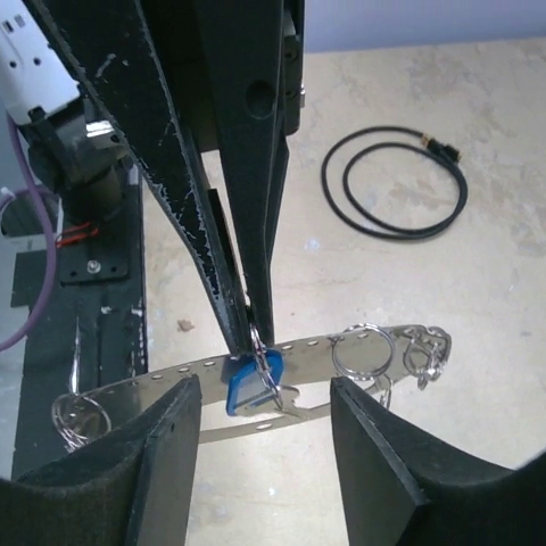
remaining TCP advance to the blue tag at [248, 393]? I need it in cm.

Around 0.6 centimetres forward.

